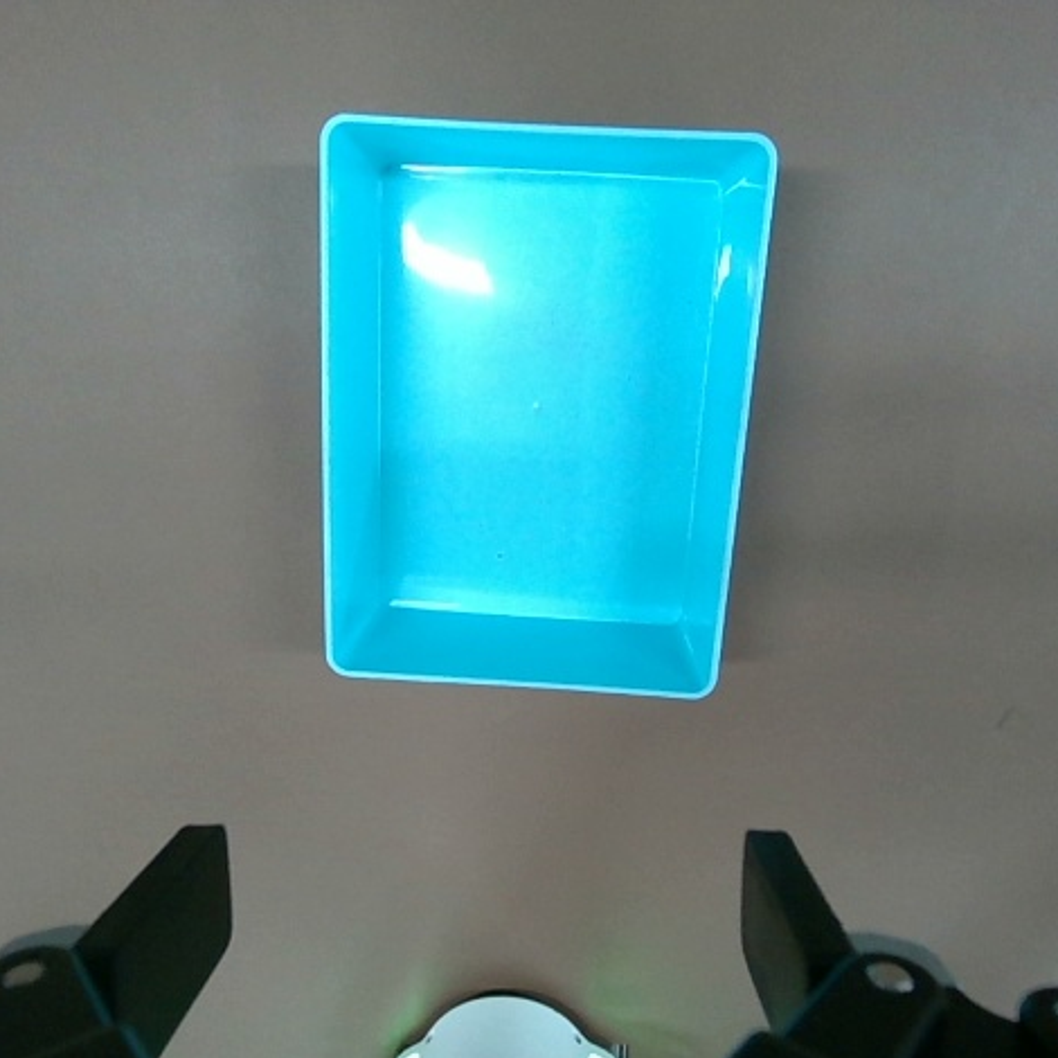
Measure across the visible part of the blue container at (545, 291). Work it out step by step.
Real size ≈ 32.1 cm
Edge pixels: (524, 685), (550, 127)
Apparent size = √((550 − 524)² + (685 − 127)²) = 559 px
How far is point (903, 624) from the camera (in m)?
0.629
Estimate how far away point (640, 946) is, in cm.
71.2
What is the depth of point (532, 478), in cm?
60.8
